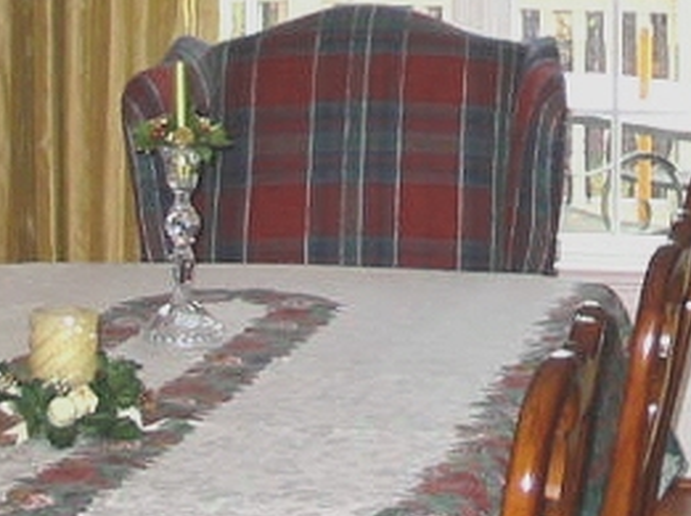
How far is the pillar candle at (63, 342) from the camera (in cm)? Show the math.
Opposite edges: (63, 307), (63, 386)
Real span ≈ 8.7 cm
Span in the image = 386 − 307 = 79 px
Focal length ≈ 2300 px
Distance from the camera = focal length × real span / span in the image = 2300 × 8.7 / 79 = 253.3 cm
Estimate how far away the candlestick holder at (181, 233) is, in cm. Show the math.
Opposite edges: (193, 148), (178, 349)
Real span ≈ 26.6 cm
Span in the image = √((193 − 178)² + (349 − 148)²) = 202 px
Distance from the camera = focal length × real span / span in the image = 2300 × 26.6 / 202 = 302.9 cm
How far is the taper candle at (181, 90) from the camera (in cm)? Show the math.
Opposite edges: (181, 60), (181, 129)
Real span ≈ 9.1 cm
Span in the image = 129 − 60 = 69 px
Distance from the camera = focal length × real span / span in the image = 2300 × 9.1 / 69 = 303.3 cm
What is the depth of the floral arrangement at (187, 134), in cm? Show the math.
Opposite edges: (134, 128), (230, 143)
Real span ≈ 13.0 cm
Span in the image = √((230 − 134)² + (143 − 128)²) = 97 px
Distance from the camera = focal length × real span / span in the image = 2300 × 13.0 / 97 = 308.2 cm
